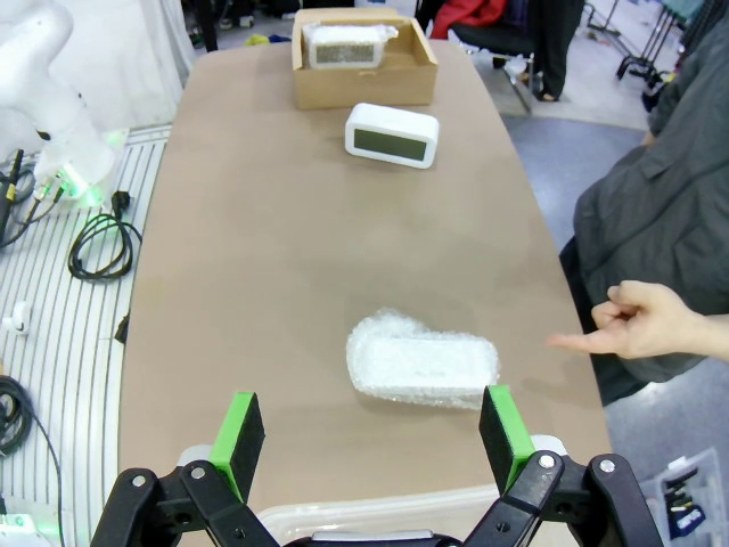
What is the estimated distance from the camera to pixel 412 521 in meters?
0.365

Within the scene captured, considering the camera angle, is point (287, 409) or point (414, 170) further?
point (414, 170)

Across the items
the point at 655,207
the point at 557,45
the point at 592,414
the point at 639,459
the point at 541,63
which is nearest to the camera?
the point at 592,414

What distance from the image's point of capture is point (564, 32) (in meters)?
1.806

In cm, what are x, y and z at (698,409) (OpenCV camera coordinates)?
(148.3, 57.2, 133.7)

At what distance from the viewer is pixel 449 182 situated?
24.09 inches

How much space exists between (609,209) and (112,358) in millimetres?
856

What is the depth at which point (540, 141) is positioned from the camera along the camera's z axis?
6.700 ft

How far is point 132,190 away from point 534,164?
6.069 ft

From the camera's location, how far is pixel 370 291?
0.520 m

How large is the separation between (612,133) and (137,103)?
271.7 cm

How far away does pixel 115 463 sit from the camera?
51.5 centimetres

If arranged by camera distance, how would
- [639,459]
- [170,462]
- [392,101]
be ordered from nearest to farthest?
[170,462] → [392,101] → [639,459]

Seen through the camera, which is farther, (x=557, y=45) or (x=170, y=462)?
(x=557, y=45)

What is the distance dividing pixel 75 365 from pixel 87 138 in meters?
0.454

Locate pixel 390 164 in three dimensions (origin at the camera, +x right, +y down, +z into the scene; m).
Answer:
(0.040, -0.179, 0.624)

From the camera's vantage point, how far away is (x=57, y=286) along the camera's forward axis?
25.48 inches

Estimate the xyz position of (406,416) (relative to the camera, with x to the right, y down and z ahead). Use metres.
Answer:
(0.047, 0.152, 0.445)

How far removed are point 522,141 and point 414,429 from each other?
198.9 centimetres

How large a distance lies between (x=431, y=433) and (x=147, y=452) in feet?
1.078

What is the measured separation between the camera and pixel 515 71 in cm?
235.0

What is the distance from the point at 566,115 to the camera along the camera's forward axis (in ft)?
7.198

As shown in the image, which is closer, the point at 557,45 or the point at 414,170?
the point at 414,170
